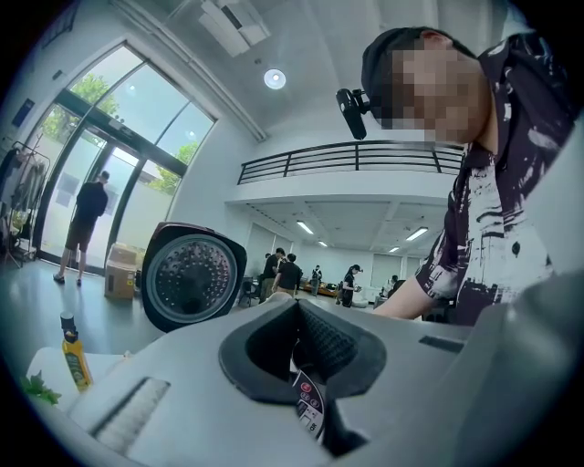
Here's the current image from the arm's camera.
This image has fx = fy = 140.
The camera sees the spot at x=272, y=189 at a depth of nine feet.
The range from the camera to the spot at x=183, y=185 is eight feet.
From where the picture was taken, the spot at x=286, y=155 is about ten feet away.
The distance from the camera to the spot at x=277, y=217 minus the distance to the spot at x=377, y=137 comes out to eight feet.
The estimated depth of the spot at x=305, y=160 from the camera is ten feet.
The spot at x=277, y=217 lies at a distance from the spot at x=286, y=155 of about seven feet.
